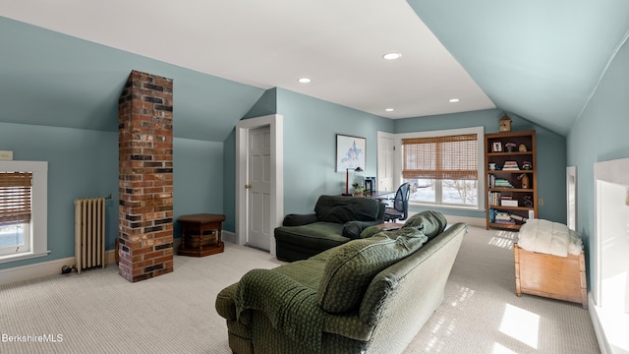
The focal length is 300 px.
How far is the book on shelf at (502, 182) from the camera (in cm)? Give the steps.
Edge pixels: (493, 184), (513, 186)
True size ~ 37.5 cm
Size in pixels = sqrt((513 - 493)**2 + (186 - 184)**2) = 20 px
Depth = focal length * true size / size in pixels = 300 * 37.5 / 20 = 562.5 cm
